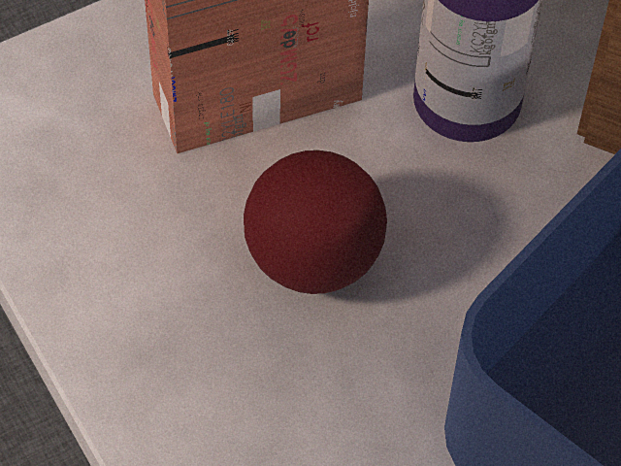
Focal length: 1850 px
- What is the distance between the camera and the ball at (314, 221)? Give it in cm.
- I'd estimate 82.5cm.
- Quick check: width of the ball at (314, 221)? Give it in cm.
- 6.5cm or so.
